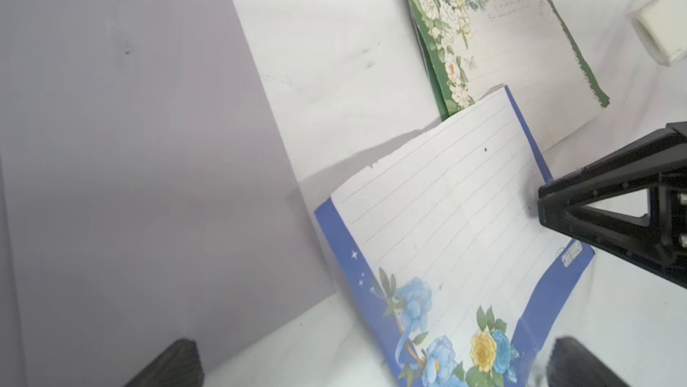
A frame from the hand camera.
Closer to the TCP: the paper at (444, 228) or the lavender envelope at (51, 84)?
The paper

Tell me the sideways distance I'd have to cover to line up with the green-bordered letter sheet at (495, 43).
Right: 82 millimeters

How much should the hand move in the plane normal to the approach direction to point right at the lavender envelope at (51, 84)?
Left: 106 millimeters, up: 51 millimeters

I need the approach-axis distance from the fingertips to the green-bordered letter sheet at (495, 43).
About 200 millimeters

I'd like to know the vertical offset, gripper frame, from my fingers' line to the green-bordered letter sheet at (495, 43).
Up: 32 millimeters

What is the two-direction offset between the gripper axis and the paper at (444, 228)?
Right: 34 millimeters, down: 32 millimeters

